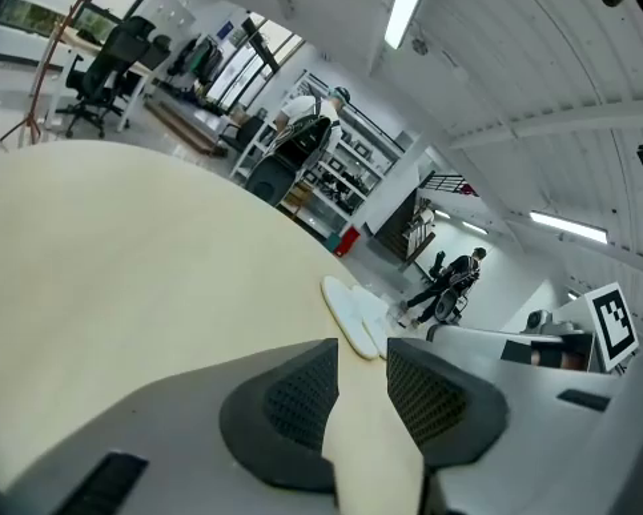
Depth reading at point 252,140? [metres] Return JSON.
Answer:
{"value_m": 2.72}
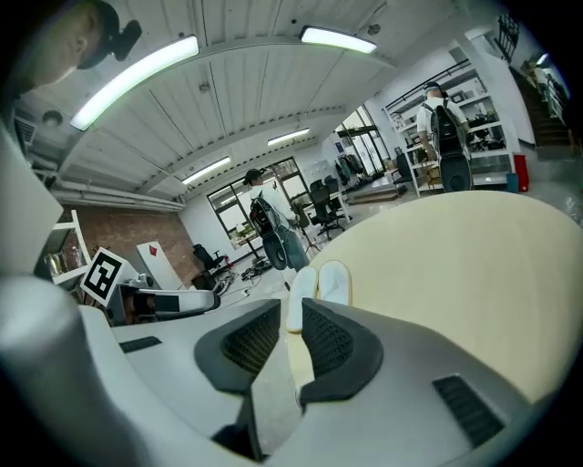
Depth reading at point 173,273? [metres] Return JSON.
Answer:
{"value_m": 1.80}
